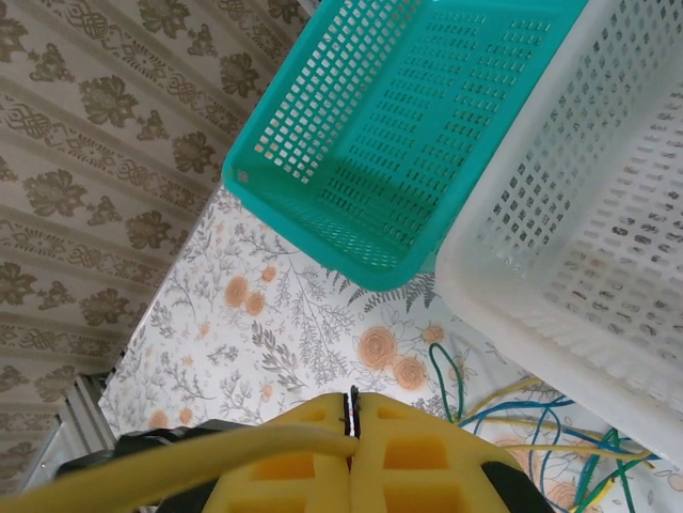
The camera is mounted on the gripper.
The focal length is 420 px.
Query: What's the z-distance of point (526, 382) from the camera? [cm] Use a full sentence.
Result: The camera is separated from point (526, 382) by 31.5 cm.
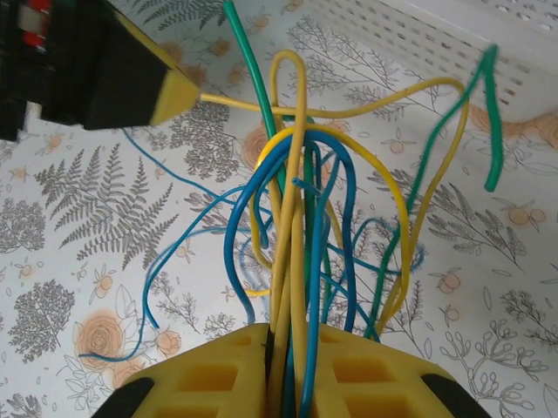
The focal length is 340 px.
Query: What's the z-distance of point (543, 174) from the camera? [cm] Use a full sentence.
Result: The camera is separated from point (543, 174) by 21.9 cm.
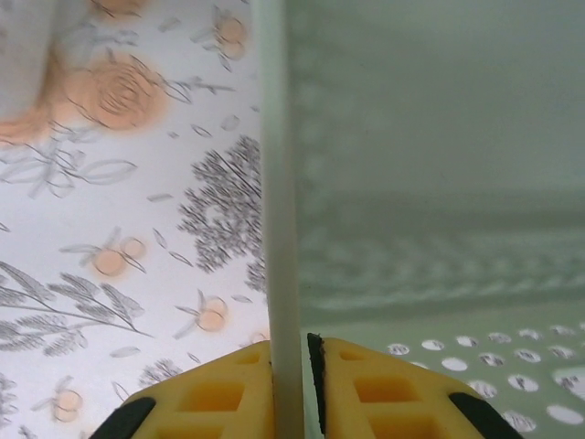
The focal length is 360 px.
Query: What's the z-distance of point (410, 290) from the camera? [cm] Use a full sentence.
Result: The camera is separated from point (410, 290) by 16.0 cm.
